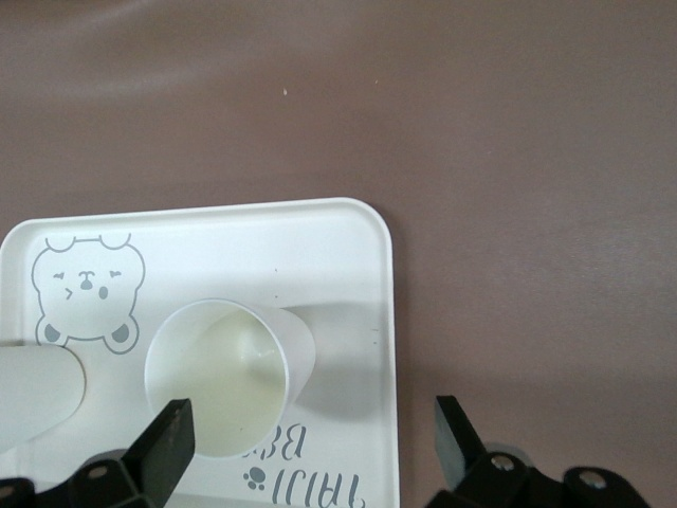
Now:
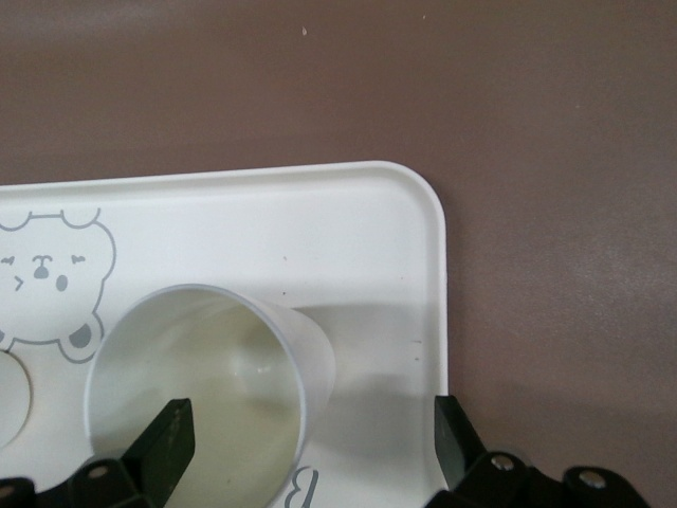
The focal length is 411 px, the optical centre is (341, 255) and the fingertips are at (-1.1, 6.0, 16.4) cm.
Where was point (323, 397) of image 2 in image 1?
[305, 374]
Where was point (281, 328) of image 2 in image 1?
[273, 325]
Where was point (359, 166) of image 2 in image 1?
[328, 201]
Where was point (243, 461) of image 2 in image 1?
[250, 418]
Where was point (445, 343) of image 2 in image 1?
[393, 330]
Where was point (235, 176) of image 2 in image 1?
[236, 209]
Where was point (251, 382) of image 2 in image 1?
[253, 364]
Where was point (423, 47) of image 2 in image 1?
[376, 106]
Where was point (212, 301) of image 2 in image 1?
[223, 306]
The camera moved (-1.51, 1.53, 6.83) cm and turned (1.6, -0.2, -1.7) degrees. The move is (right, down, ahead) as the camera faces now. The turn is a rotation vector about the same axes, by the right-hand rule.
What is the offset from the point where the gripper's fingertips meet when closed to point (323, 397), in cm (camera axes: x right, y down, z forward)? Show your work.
Match in image 1: (305, 374)
Lens distortion: small
With the camera's turn undone = (305, 374) rotated by (-1.6, 0.2, 1.7) degrees = (302, 385)
Disparity in x = 302 - 323 = -21 px
Pixels from centre = 302 - 341 = -39 px
Depth = (focal length * move right - pixels from centre * move ahead) / disparity = (411 * (-1.51) - (-39) * 6.83) / (-21) = (-620.61 - (-266.37)) / (-21) = -354.24 / (-21) = 16.9 cm
Right of the camera = (x - centre x) * depth / focal length = (323 - 341) * 16.9 / 411 = -0.7 cm
Down from the camera = (y - centre y) * depth / focal length = (397 - 255) * 16.9 / 411 = 5.8 cm
From the fingertips = (right, down, depth) - fingertips = (-0.7, 5.8, 16.9) - (-1.1, 6.0, 16.4) = (0.4, -0.2, 0.5) cm
Between the fingers? maybe
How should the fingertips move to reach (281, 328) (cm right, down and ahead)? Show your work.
Match in image 1: (273, 325)
Lens distortion: small
With the camera's turn undone = (273, 325) rotated by (-1.6, 0.2, 1.7) degrees = (272, 335)
Disparity in x = 272 - 281 = -9 px, too small to triangulate
Depth ≈ 14.6 cm
Right of the camera = (x - centre x) * depth / focal length = (281 - 341) * 14.6 / 411 = -2.1 cm
Down from the camera = (y - centre y) * depth / focal length = (328 - 255) * 14.6 / 411 = 2.6 cm
From the fingertips = (right, down, depth) - fingertips = (-2.1, 2.6, 14.6) - (-1.1, 6.0, 16.4) = (-1.0, -3.4, -1.8) cm
Between the fingers? no
